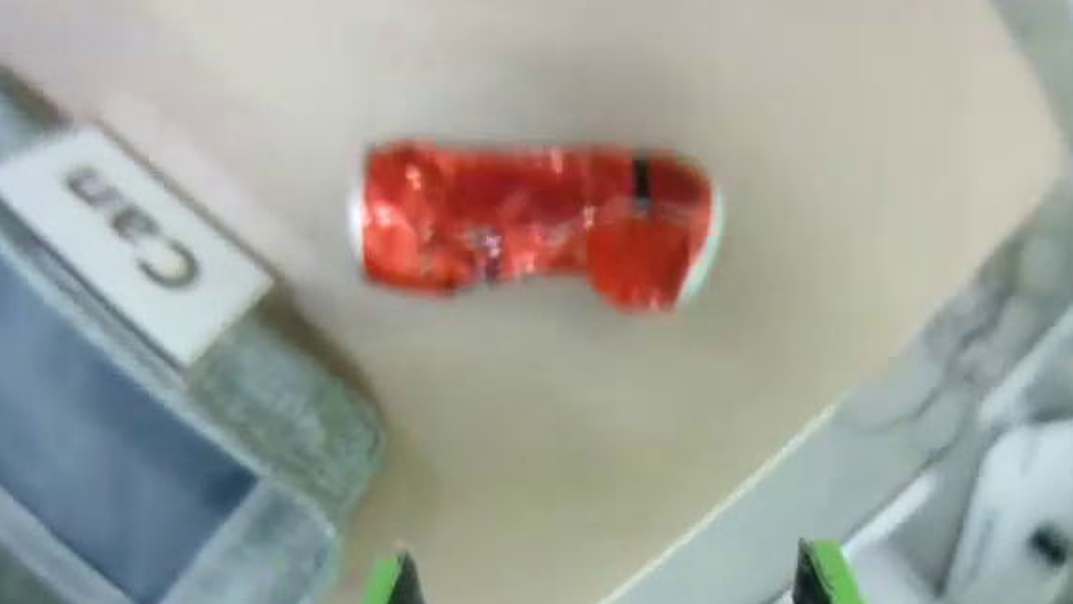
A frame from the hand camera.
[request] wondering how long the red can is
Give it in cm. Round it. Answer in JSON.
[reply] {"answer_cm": 12}
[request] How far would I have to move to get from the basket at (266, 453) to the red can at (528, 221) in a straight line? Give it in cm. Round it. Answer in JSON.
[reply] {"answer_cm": 12}
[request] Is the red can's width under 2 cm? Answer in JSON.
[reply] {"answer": false}
